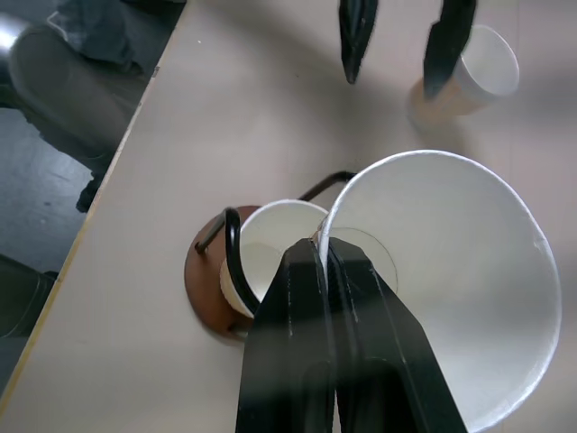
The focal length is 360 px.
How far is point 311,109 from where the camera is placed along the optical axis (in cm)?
33.5

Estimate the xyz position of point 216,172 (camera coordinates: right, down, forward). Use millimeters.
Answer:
(-54, -36, 290)

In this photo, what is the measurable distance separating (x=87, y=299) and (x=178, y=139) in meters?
0.136

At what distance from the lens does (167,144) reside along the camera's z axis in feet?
0.927

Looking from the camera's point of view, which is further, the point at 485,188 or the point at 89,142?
the point at 89,142

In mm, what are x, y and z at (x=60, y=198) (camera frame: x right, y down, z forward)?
(-641, -52, 1016)

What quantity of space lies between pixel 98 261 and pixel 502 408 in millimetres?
244

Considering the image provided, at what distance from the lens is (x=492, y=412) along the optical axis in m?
0.084

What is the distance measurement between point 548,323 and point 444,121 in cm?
31.8

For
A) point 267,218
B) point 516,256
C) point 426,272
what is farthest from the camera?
point 267,218

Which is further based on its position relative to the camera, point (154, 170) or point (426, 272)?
point (154, 170)

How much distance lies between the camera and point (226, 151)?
297 mm

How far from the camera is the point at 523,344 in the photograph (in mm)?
95

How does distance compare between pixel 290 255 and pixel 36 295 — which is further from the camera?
pixel 36 295

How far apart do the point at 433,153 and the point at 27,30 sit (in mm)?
424

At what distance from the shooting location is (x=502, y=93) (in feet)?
1.022

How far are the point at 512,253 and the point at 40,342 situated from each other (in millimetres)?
263

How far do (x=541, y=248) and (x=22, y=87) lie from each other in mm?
439

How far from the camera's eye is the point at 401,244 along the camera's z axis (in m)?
0.144

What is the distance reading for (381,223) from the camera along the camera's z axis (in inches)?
5.37

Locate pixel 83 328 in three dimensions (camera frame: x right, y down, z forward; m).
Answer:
(-0.133, 0.074, 0.235)

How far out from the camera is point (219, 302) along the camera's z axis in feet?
0.846

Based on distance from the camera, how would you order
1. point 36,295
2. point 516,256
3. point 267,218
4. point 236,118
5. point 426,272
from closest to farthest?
point 516,256 < point 426,272 < point 267,218 < point 236,118 < point 36,295
